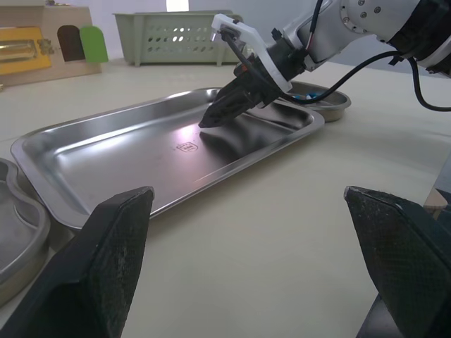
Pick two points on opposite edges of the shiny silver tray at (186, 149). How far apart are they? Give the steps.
Actual span: about 31.3 cm
Edges: (35, 188), (320, 115)
Span in the image = sqrt((320 - 35)^2 + (188 - 115)^2) = 294 px
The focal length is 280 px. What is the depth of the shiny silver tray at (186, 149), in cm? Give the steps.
Distance = focal length * actual span / span in the image = 280 * 31.3 / 294 = 29.8 cm
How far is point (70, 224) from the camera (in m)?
0.17
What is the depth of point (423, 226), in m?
0.07
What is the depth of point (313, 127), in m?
0.32
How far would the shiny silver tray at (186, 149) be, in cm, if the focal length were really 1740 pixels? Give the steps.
Distance = focal length * actual span / span in the image = 1740 * 31.3 / 294 = 185.2 cm
